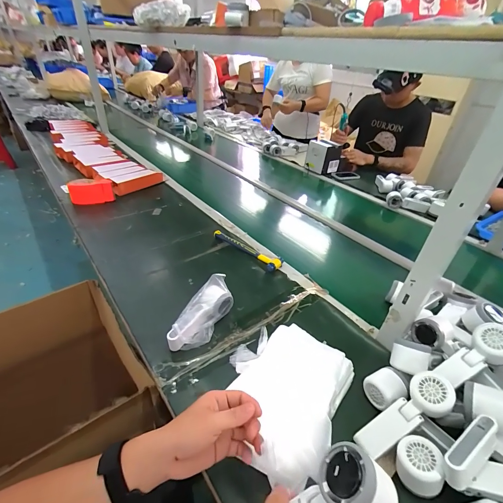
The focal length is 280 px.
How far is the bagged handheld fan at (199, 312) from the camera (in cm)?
58.6
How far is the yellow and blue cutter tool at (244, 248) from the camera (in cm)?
83.4
